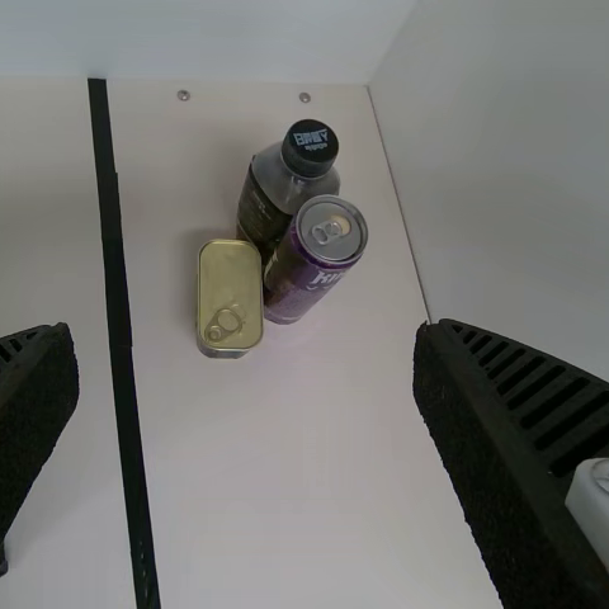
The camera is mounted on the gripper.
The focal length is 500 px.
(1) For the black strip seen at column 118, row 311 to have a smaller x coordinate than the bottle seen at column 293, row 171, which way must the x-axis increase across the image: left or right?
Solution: right
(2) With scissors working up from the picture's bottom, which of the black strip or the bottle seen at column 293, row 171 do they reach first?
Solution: the black strip
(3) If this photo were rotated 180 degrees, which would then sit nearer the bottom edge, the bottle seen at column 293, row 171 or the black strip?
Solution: the bottle
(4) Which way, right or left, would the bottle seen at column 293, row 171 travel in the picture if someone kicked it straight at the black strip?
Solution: left
